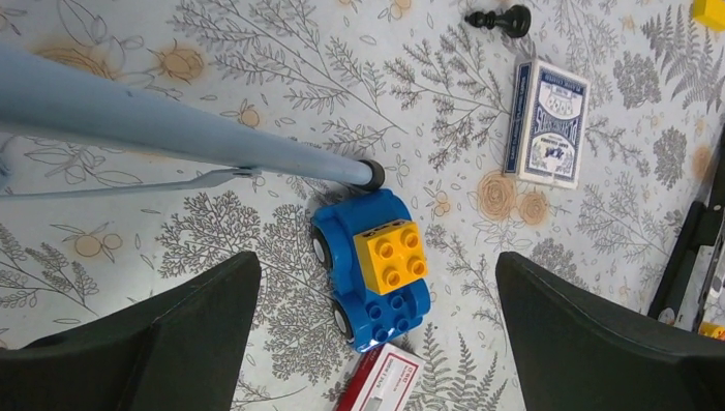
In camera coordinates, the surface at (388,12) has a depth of 11 inches.
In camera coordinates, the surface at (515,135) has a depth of 13 inches.
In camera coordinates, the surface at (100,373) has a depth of 3 inches.
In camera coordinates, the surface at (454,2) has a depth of 12 inches.
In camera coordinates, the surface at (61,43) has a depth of 9 inches.
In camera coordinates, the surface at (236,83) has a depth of 10 inches.
